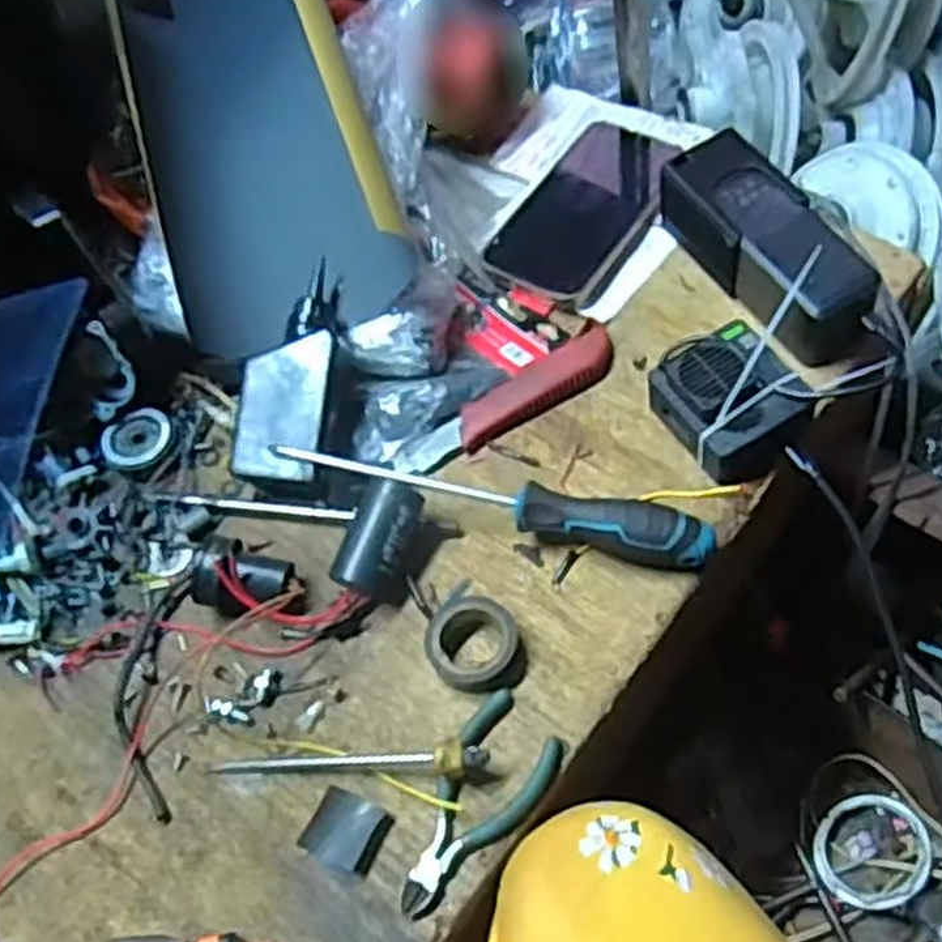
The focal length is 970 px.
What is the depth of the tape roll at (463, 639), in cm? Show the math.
Edges: (423, 643), (525, 643)
Actual size ≈ 5.6 cm
Apparent size = 525 - 423 = 102 px
Depth = focal length · actual size / apparent size = 970 · 5.6 / 102 = 53.3 cm
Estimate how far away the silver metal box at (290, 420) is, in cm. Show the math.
Edges: (318, 330), (294, 492)
Actual size ≈ 9.8 cm
Apparent size = √((318 - 294)² + (492 - 330)²) = 164 px
Depth = focal length · actual size / apparent size = 970 · 9.8 / 164 = 58.0 cm
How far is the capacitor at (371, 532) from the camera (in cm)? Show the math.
Edges: (401, 482), (356, 595)
Actual size ≈ 6.9 cm
Apparent size = √((401 - 356)² + (595 - 482)²) = 122 px
Depth = focal length · actual size / apparent size = 970 · 6.9 / 122 = 54.9 cm
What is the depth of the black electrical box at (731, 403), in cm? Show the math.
Edges: (670, 349), (780, 458)
Actual size ≈ 9.3 cm
Apparent size = √((780 - 670)² + (458 - 349)²) = 155 px
Depth = focal length · actual size / apparent size = 970 · 9.3 / 155 = 58.2 cm
